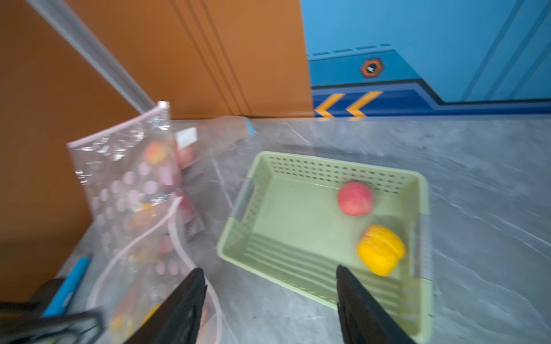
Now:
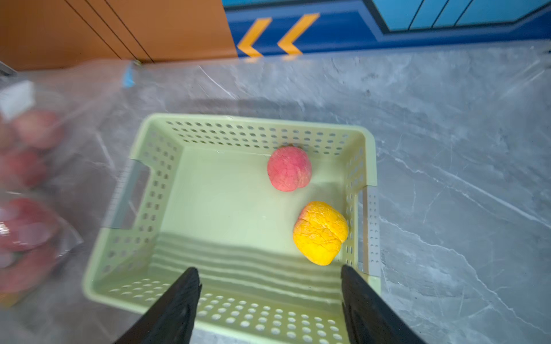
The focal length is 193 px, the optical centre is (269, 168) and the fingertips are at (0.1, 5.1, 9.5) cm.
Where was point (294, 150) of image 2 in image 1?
[360, 184]
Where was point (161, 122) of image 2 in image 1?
[266, 157]
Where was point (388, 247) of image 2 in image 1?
[445, 277]
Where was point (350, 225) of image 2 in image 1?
[407, 248]
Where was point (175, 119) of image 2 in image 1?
[276, 155]
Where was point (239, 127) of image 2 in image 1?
[320, 164]
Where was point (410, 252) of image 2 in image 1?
[469, 286]
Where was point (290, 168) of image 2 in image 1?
[357, 196]
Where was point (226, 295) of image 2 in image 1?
[299, 285]
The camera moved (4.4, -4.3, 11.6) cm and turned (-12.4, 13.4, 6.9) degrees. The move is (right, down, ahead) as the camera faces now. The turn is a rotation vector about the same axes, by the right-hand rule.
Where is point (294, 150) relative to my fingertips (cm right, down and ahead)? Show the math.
In image 1: (360, 184)
Lens distortion: small, but non-square pixels can throw off triangulation
Estimated depth ≈ 25.6 cm
Right of the camera ≈ 3.3 cm
Down from the camera ≈ -2.2 cm
Offset = (right, down, depth) − fingertips = (3.3, -2.2, 25.6) − (0.1, 5.1, 9.5) = (3.2, -7.3, 16.1) cm
Between the fingers? no
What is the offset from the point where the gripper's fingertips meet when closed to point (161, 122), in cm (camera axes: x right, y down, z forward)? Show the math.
In image 1: (266, 157)
Lens distortion: small
Corrected for the turn = (266, 157) rotated by (12.4, -13.4, -6.9) degrees = (215, 116)
Disparity in x = 215 − 161 = 54 px
Pixels from centre = 215 − 269 = -54 px
Depth = (focal length × move right − pixels from centre × move ahead) / disparity = (193 × 4.4 − (-54) × 11.6) / 54 = (849.2 − (-626.4)) / 54 = 1475.6 / 54 = 27.3 cm
Right of the camera ≈ -15.3 cm
Down from the camera ≈ -6.0 cm
Offset = (right, down, depth) − fingertips = (-15.3, -6.0, 27.3) − (0.1, 5.1, 9.5) = (-15.4, -11.1, 17.8) cm
Between the fingers? no
